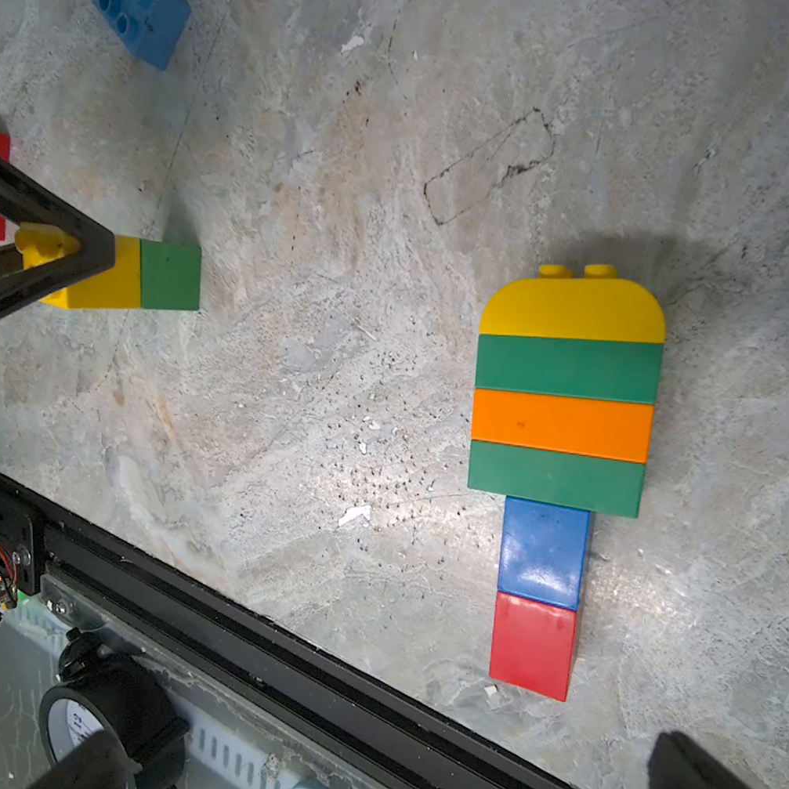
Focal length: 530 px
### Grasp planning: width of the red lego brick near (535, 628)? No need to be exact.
3 centimeters.

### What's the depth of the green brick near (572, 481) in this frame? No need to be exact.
20 centimeters.

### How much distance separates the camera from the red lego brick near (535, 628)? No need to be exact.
21 centimeters.

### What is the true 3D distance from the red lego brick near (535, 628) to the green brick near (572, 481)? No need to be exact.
6 centimeters.

